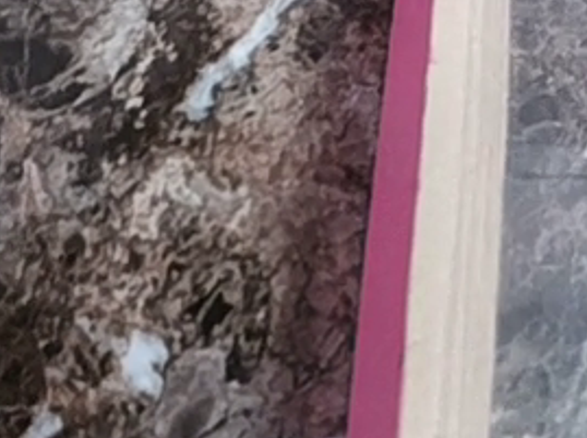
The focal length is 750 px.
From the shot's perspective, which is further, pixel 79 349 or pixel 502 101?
pixel 502 101

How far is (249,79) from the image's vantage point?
0.415 feet

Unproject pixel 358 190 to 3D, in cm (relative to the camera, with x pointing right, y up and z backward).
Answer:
(1.1, 0.5, -12.6)

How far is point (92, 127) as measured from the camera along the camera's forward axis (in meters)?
0.12

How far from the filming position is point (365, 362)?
0.11 meters

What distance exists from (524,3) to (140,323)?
10.3cm

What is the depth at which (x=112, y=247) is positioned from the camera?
11.2cm

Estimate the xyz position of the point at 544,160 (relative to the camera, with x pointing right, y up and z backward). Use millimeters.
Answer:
(48, 12, -139)

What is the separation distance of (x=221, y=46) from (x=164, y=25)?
11 mm

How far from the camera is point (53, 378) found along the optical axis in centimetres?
10.4

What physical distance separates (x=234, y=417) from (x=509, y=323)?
0.168ft

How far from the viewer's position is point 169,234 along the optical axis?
115mm

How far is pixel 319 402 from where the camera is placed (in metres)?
0.11

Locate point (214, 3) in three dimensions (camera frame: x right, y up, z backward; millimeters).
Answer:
(-14, 38, -129)

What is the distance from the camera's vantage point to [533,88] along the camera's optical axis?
0.14 m

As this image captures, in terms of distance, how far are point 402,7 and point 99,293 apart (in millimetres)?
72

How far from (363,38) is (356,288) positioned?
4.7cm

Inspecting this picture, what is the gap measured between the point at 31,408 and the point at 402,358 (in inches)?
2.17

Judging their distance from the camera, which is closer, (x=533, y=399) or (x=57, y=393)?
(x=57, y=393)

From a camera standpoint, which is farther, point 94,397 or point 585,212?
point 585,212

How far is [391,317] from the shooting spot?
0.11 meters
